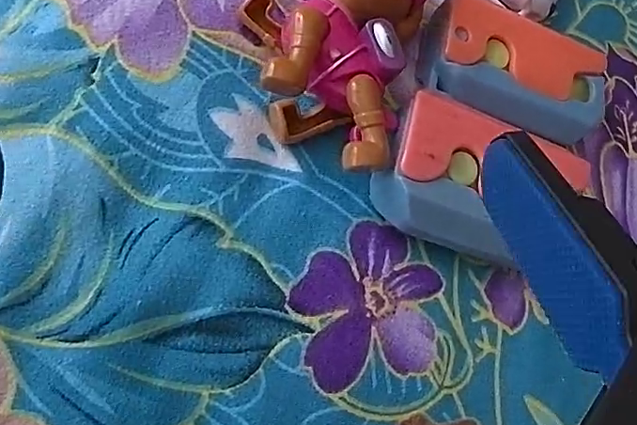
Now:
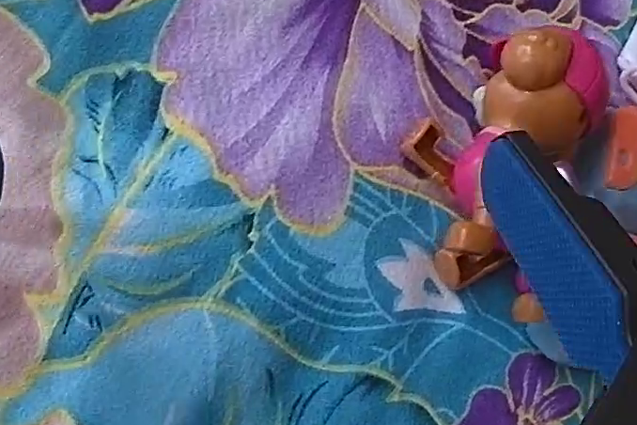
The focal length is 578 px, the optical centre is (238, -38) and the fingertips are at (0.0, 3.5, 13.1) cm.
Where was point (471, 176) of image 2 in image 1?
[296, 35]
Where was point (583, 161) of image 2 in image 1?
[427, 40]
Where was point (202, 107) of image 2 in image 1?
out of view
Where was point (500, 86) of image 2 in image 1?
out of view
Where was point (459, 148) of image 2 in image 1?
[286, 14]
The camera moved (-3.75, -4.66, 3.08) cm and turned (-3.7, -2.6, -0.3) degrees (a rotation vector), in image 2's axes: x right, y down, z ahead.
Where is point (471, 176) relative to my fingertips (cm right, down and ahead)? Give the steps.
Match in image 1: (296, 35)
Lens distortion: too large to triangulate
Depth ≈ 13.8 cm
Right of the camera ≈ 6.2 cm
Down from the camera ≈ 5.7 cm
From the fingertips = (right, down, depth) - fingertips = (6.2, 5.7, 13.8) - (0.0, 3.5, 13.1) = (6.2, 2.2, 0.7) cm
Between the fingers? no
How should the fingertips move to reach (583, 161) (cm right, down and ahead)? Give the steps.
Match in image 1: (427, 40)
Lens distortion: too large to triangulate
Depth ≈ 14.6 cm
Right of the camera ≈ 10.5 cm
Down from the camera ≈ 6.0 cm
From the fingertips = (right, down, depth) - fingertips = (10.5, 6.0, 14.6) - (0.0, 3.5, 13.1) = (10.5, 2.5, 1.5) cm
Between the fingers? no
